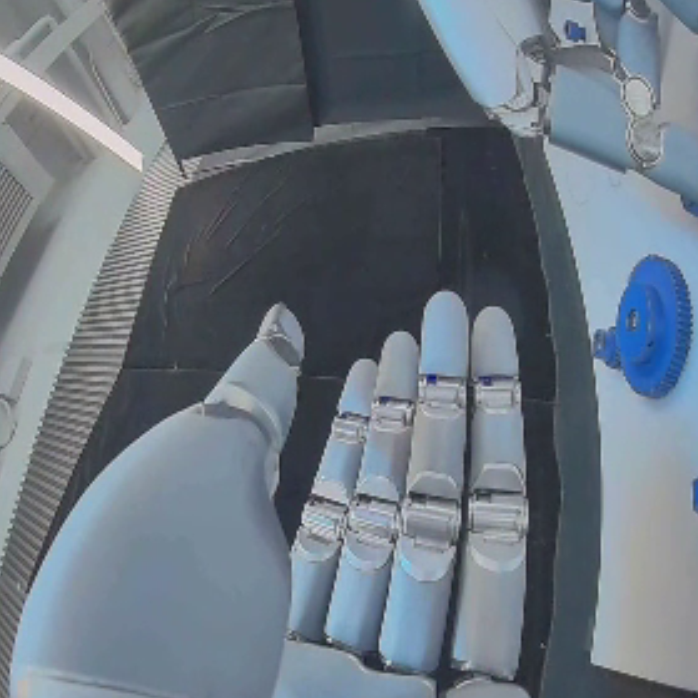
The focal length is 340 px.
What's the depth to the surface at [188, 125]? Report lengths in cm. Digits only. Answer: 116.6
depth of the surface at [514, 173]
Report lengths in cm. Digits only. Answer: 96.3
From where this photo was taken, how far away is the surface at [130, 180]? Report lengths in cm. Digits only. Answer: 167.2
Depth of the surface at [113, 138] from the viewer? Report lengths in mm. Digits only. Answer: 1436
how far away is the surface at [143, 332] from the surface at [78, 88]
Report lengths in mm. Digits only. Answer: 2033
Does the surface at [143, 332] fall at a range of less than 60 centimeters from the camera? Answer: no
